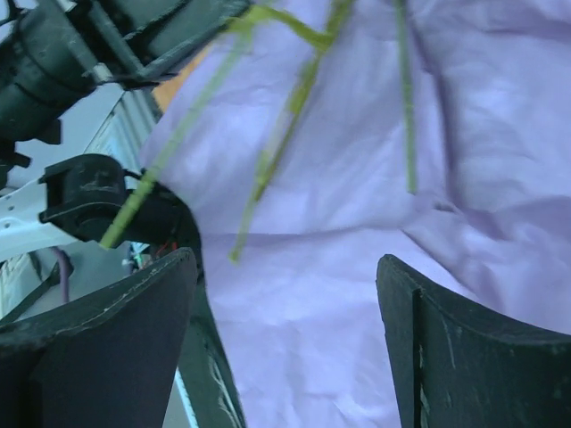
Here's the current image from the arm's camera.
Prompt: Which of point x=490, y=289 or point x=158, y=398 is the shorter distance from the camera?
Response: point x=158, y=398

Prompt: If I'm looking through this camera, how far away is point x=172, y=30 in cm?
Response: about 25 centimetres

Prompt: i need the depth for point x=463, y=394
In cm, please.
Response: about 7 centimetres

